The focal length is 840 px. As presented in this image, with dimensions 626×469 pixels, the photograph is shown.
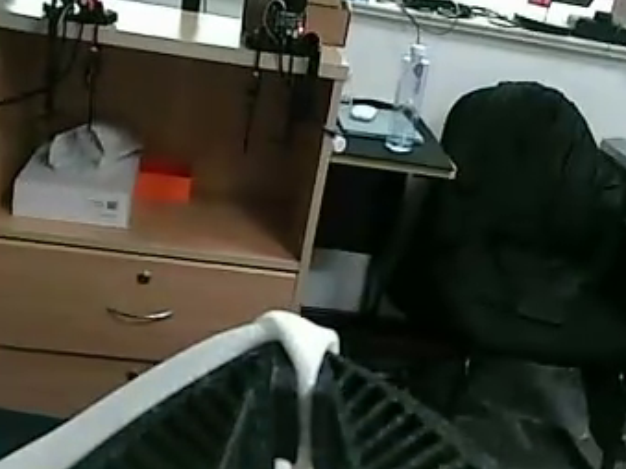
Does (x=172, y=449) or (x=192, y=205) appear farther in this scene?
(x=192, y=205)

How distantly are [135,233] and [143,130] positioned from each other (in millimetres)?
293

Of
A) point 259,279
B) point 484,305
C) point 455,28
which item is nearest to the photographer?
point 259,279

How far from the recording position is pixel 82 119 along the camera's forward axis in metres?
1.712

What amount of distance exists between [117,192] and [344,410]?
5.014 feet

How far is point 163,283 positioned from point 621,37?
1.686 meters

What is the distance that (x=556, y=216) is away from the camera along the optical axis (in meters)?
1.953

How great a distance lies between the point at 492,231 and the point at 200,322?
75.0cm

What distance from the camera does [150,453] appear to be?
0.102 m

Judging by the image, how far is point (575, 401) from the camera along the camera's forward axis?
7.146ft

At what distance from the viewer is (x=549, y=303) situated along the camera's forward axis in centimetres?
192.2

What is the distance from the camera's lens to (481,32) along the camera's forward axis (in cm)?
244.4

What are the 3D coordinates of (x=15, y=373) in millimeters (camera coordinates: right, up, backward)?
(-558, -262, -1583)

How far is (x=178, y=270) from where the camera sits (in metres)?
1.531

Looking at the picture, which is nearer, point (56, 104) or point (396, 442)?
point (396, 442)

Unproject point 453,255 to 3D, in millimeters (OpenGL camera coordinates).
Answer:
(322, -49, -1919)

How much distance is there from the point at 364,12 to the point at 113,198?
113.0 cm

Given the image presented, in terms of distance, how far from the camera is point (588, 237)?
198.6cm

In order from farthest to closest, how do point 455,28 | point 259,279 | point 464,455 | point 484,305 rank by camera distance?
point 455,28, point 484,305, point 259,279, point 464,455

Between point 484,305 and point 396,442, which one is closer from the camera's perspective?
point 396,442

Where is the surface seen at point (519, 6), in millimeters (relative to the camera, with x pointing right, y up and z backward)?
(629, 694, -2548)

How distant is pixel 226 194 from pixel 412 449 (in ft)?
5.684

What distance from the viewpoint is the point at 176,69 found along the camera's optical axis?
1.722 metres
